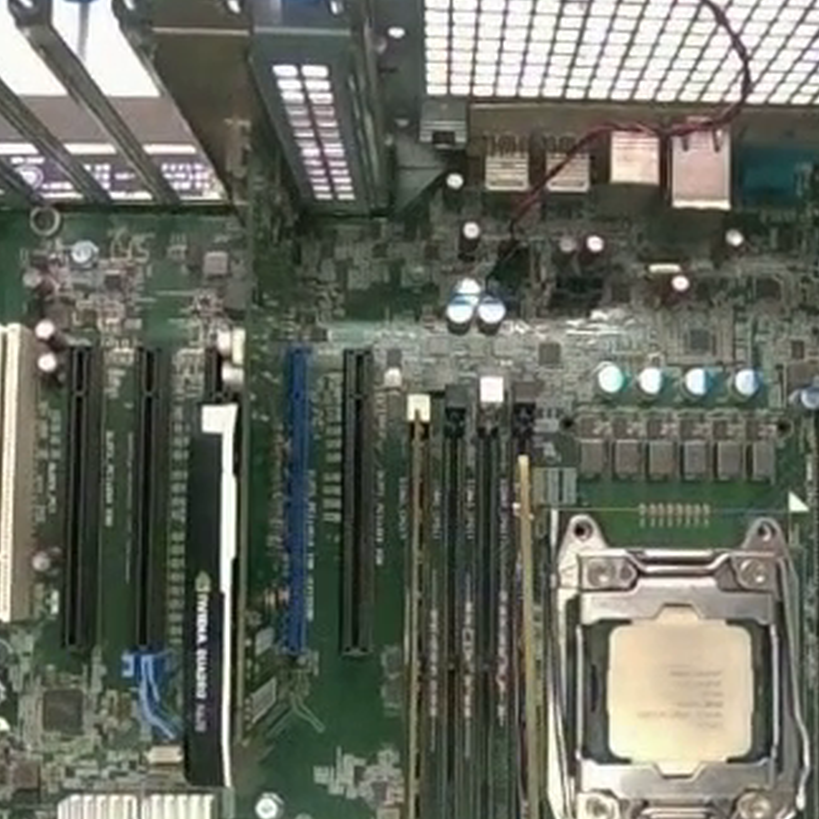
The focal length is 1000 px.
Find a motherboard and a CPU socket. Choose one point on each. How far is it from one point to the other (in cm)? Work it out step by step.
Motherboard: at (365, 557), depth ≈ 29.8 cm
CPU socket: at (673, 648), depth ≈ 29.5 cm
Difference across the image ≈ 9.5 cm
Depth difference = 29.8 - 29.5 = 0.3 cm
Total distance = √(difference across the image² + depth difference²) = √(9.5² + 0.3²) = 9.5 cm
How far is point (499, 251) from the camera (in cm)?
30.2
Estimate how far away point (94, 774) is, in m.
0.295
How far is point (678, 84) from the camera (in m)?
0.261
